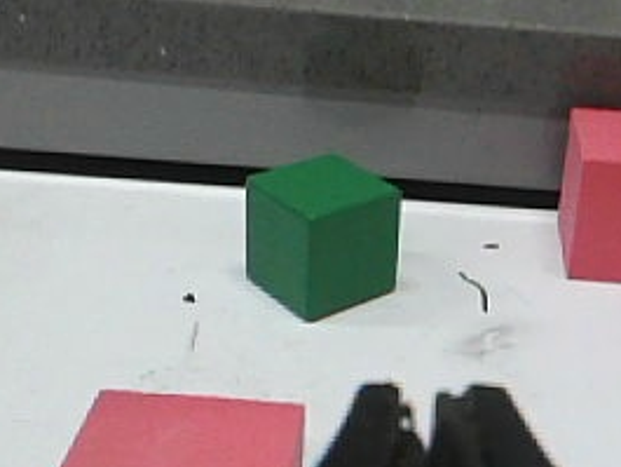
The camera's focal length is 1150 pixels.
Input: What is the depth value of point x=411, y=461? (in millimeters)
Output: approx. 112 millimeters
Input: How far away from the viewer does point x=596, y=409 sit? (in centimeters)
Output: approx. 43 centimeters
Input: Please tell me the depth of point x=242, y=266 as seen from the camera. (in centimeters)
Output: approx. 52 centimeters
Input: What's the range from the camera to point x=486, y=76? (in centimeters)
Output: approx. 55 centimeters
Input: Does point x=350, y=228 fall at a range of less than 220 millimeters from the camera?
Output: no
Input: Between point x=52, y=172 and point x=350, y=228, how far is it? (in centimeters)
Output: approx. 20 centimeters
